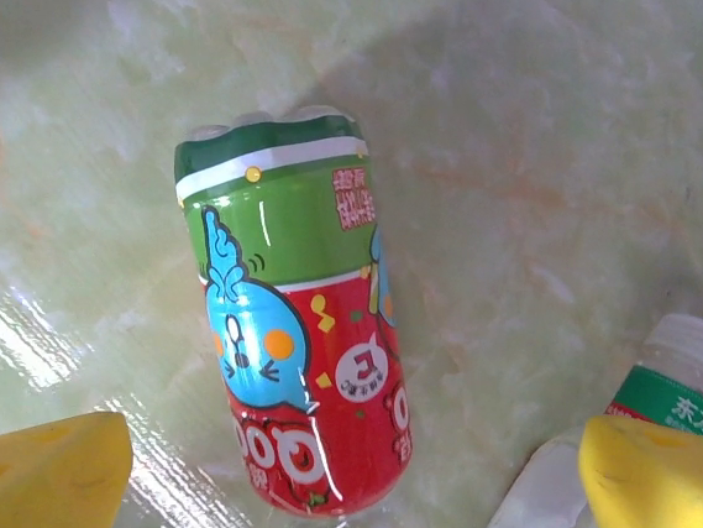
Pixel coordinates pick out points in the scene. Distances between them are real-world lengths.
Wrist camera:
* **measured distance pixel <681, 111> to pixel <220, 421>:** 261 mm
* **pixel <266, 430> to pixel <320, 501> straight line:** 28 mm
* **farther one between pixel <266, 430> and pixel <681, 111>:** Pixel <681, 111>
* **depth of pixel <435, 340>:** 217 mm
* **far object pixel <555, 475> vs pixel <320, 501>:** Pixel <555, 475>
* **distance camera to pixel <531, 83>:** 216 mm
